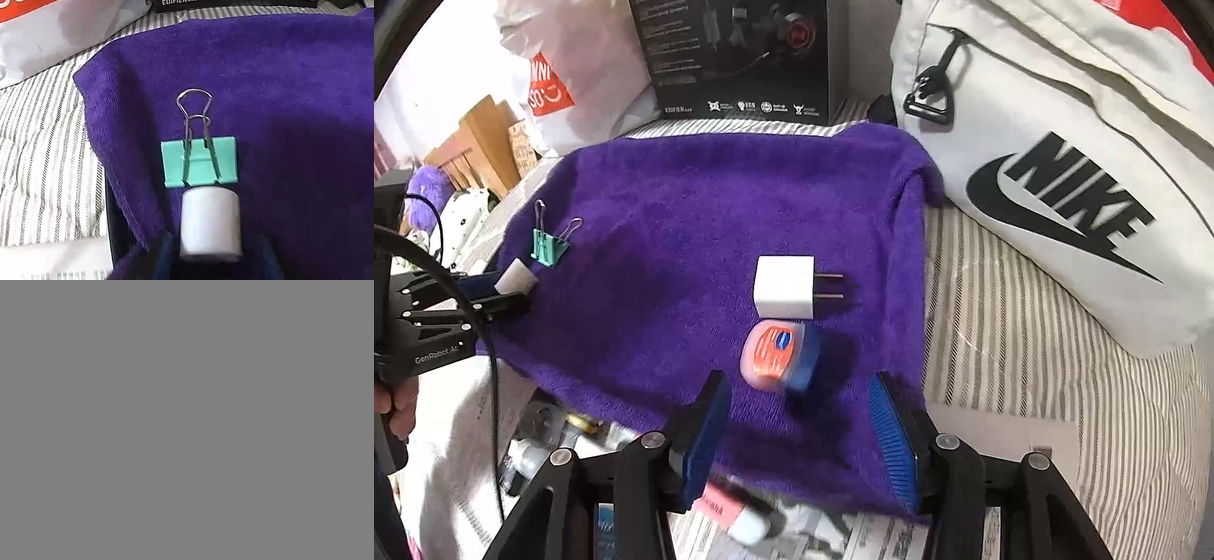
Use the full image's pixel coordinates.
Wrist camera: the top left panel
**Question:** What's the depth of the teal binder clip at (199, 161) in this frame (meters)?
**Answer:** 0.145

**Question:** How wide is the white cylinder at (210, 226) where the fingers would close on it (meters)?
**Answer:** 0.028

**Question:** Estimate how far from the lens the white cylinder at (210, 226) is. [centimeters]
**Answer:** 11.4

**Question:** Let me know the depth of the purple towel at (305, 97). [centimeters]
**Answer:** 18.6

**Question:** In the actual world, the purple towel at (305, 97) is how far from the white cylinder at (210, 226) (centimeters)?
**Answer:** 12.9

